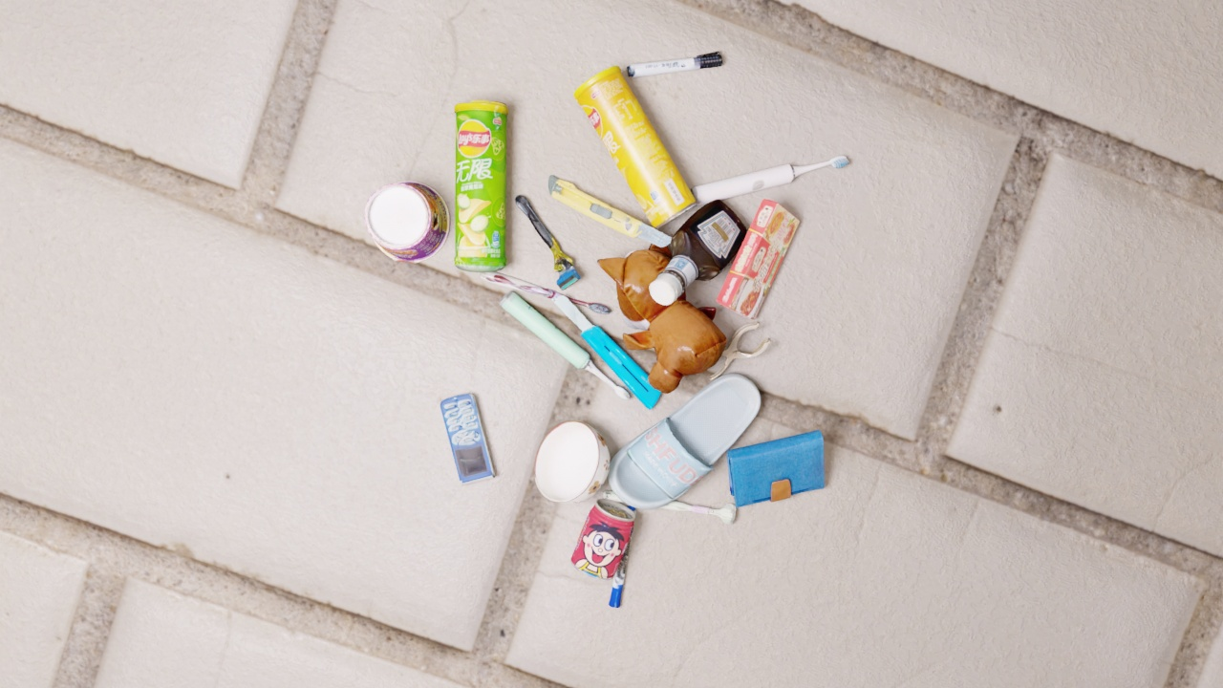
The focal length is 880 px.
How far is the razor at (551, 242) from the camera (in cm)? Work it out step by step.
Opposite edges: (522, 194), (570, 286)
Physical size across the view ≈ 14.2 cm
Apparent size = √((570 - 522)² + (286 - 194)²) = 104 px
Depth = focal length · physical size / apparent size = 880 · 14.2 / 104 = 120.2 cm
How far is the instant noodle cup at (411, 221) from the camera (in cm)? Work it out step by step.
Opposite edges: (365, 221), (449, 221)
Physical size across the view ≈ 11.0 cm
Apparent size = 449 - 365 = 84 px
Depth = focal length · physical size / apparent size = 880 · 11.0 / 84 = 115.2 cm
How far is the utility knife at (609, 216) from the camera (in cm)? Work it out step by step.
Opposite edges: (548, 181), (667, 246)
Physical size across the view ≈ 18.4 cm
Apparent size = √((667 - 548)² + (246 - 181)²) = 136 px
Depth = focal length · physical size / apparent size = 880 · 18.4 / 136 = 119.1 cm
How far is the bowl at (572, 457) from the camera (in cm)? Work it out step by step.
Opposite edges: (572, 420), (572, 502)
Physical size across the view ≈ 11.1 cm
Apparent size = 502 - 420 = 82 px
Depth = focal length · physical size / apparent size = 880 · 11.1 / 82 = 119.1 cm
